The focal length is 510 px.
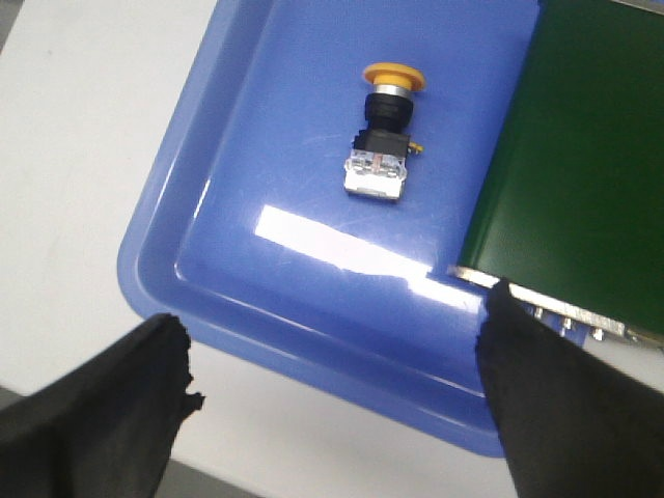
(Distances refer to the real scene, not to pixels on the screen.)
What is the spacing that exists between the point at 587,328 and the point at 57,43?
1.245ft

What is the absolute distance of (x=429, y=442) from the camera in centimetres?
29.2

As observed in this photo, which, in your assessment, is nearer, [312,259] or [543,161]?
[543,161]

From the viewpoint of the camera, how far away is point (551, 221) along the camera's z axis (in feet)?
0.795

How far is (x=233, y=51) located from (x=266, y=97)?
0.034m

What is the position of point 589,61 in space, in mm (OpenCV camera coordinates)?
(128, -82, 255)

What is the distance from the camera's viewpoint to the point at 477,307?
0.300 metres

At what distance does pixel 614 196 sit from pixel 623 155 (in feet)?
0.069

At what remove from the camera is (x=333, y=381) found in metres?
0.274

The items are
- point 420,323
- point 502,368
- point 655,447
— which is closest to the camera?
point 655,447

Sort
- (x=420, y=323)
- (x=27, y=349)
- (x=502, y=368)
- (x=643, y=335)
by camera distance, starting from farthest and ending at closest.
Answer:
(x=27, y=349)
(x=420, y=323)
(x=643, y=335)
(x=502, y=368)

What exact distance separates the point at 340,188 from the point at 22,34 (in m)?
0.252

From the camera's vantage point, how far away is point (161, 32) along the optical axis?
1.142 ft

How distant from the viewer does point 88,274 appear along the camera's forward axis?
1.068 feet

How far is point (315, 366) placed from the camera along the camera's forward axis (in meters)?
0.276

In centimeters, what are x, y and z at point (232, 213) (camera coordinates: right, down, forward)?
(-6.4, -0.8, 32.3)

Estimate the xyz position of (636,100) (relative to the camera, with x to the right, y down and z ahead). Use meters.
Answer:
(0.147, -0.061, 0.249)

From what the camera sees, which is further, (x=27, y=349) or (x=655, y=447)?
(x=27, y=349)

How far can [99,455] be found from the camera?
0.077m

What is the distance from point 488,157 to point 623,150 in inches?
3.22

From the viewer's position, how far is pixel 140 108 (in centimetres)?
34.0

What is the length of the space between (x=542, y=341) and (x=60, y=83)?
14.16 inches

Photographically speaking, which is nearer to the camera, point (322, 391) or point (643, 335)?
point (643, 335)
